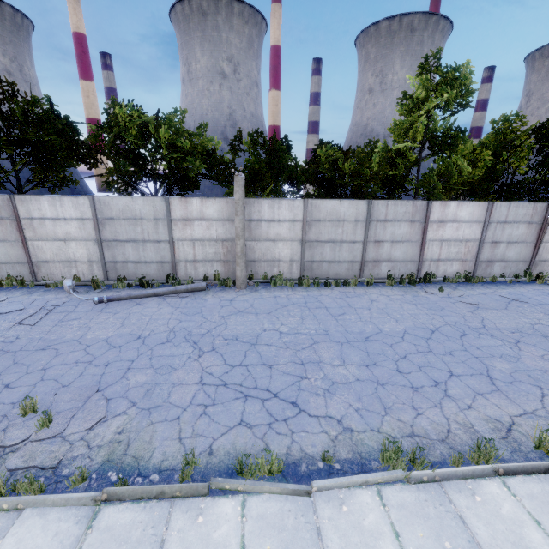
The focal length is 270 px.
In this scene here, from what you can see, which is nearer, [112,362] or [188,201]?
[112,362]

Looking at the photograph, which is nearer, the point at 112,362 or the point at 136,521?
the point at 136,521

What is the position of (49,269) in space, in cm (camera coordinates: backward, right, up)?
(-1208, -991, 21)

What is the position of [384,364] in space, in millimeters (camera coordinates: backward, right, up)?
(-7004, 2813, -2309)

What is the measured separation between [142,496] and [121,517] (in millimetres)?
307

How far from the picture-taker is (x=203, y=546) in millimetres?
3438

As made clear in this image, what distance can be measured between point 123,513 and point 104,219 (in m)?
10.9

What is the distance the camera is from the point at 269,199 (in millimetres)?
11852

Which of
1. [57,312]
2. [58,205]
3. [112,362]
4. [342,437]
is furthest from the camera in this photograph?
[58,205]

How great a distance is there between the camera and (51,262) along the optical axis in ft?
39.3

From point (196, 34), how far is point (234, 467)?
86285 millimetres

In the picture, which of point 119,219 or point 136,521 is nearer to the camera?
point 136,521

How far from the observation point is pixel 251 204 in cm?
1186

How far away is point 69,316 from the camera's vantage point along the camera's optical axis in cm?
923

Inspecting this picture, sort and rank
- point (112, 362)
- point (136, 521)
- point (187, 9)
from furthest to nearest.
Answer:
point (187, 9) > point (112, 362) > point (136, 521)

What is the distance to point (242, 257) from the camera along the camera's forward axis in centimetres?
1138

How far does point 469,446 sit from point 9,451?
7723mm

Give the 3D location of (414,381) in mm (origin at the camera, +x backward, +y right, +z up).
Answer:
(-6438, 3289, -2505)

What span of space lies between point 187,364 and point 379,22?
95063 mm

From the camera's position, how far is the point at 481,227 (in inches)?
515

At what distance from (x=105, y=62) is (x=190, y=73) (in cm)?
2982

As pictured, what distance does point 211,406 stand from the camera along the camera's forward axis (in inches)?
221

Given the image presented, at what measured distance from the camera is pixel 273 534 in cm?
357
